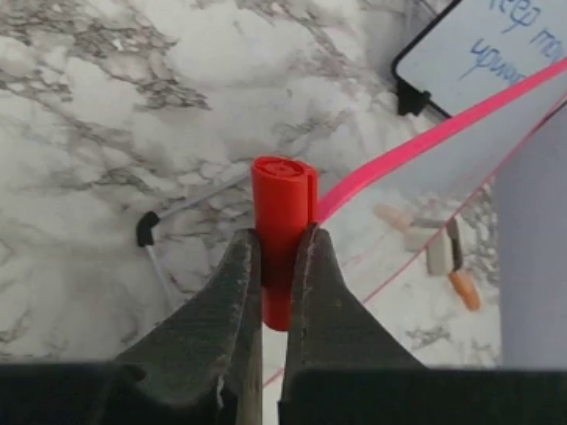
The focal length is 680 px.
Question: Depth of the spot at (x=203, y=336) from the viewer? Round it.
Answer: 3 inches, roughly.

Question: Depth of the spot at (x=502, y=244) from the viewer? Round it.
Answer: 38 inches, roughly.

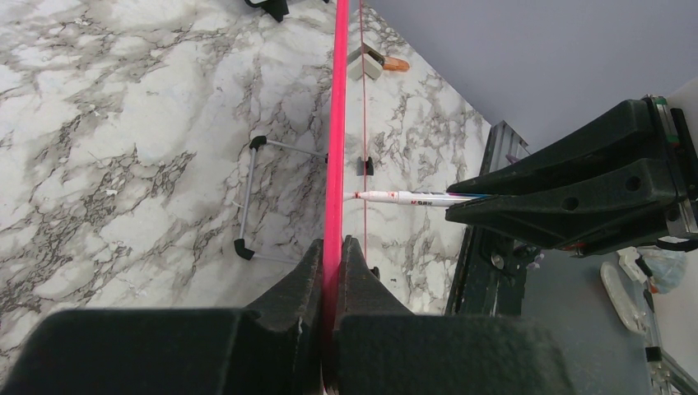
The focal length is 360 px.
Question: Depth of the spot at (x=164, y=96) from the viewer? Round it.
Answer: 16 inches, roughly.

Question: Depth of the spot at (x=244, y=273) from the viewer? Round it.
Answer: 14 inches, roughly.

